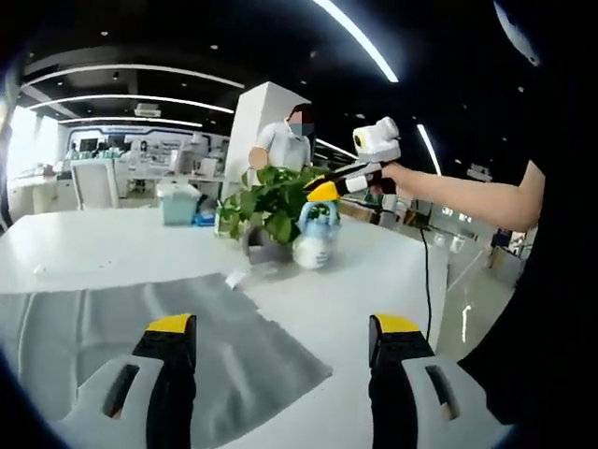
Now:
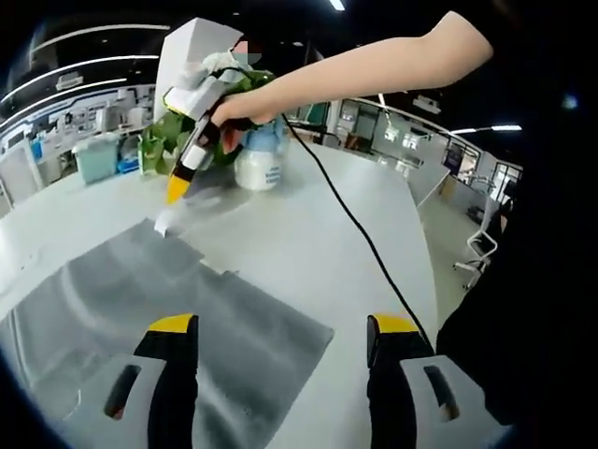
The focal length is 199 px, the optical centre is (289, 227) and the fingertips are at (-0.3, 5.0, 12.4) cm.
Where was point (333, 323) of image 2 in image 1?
[333, 366]
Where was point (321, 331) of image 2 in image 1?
[323, 369]
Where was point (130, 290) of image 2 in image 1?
[203, 316]
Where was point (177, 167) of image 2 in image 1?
[249, 238]
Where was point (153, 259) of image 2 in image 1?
[223, 301]
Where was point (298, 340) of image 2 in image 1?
[304, 371]
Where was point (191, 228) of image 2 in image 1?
[254, 288]
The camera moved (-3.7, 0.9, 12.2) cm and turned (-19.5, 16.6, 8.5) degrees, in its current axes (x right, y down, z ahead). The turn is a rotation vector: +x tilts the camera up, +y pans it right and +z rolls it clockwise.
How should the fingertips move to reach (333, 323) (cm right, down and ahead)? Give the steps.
Match in image 1: (333, 366)
Lens distortion: too large to triangulate
Depth ≈ 19.3 cm
Right of the camera ≈ 4.8 cm
Down from the camera ≈ 10.4 cm
Offset = (right, down, depth) - fingertips = (4.8, 10.4, 19.3) - (-0.3, 5.0, 12.4) = (5.1, 5.4, 6.9) cm
Would the fingertips close on that exact spot? no
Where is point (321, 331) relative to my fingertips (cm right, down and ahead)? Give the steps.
Match in image 1: (323, 369)
Lens distortion: too large to triangulate
Depth ≈ 18.3 cm
Right of the camera ≈ 3.3 cm
Down from the camera ≈ 10.7 cm
Offset = (right, down, depth) - fingertips = (3.3, 10.7, 18.3) - (-0.3, 5.0, 12.4) = (3.6, 5.7, 5.9) cm
Would the fingertips close on that exact spot? no
